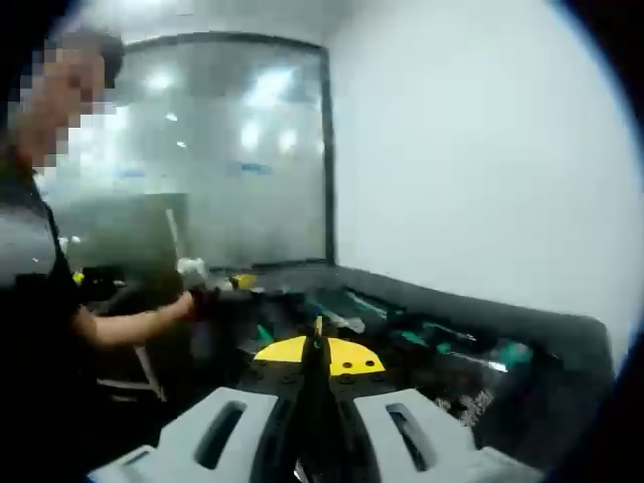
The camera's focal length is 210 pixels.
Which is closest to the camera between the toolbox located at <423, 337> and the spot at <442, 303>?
The toolbox located at <423, 337>
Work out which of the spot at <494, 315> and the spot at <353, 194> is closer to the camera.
The spot at <494, 315>
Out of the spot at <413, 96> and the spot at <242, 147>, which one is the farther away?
The spot at <242, 147>
